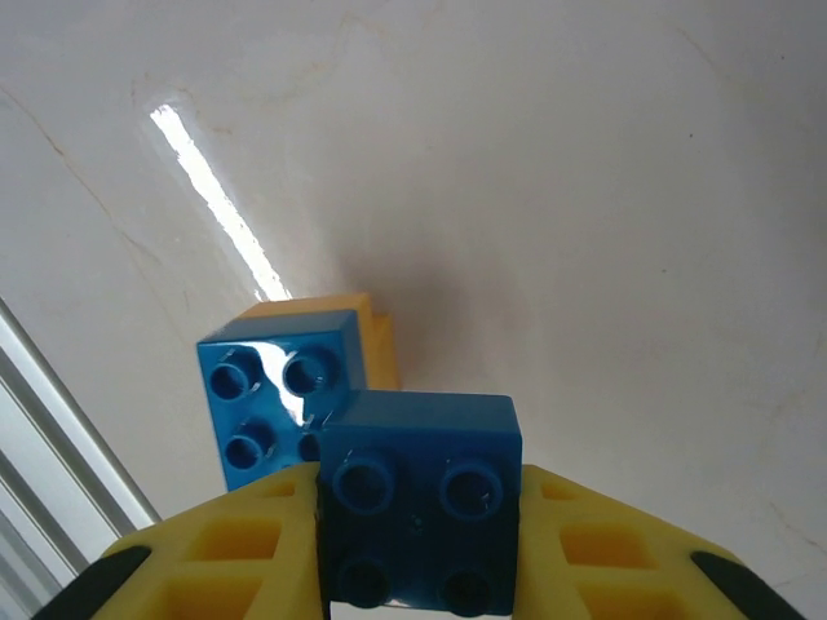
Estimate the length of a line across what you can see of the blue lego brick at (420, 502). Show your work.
Real size: about 3.0 cm
Opposite edges: (319, 499), (517, 506)
Size in pixels = sqrt((517 - 319)^2 + (506 - 499)^2) = 198 px
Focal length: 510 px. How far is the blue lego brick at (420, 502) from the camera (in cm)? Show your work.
Depth = focal length * real size / size in pixels = 510 * 3.0 / 198 = 7.7 cm
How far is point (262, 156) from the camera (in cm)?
17.0
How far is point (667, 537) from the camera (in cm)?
6.6
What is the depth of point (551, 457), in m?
0.189
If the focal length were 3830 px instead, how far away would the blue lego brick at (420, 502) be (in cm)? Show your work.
Depth = focal length * real size / size in pixels = 3830 * 3.0 / 198 = 58.0 cm
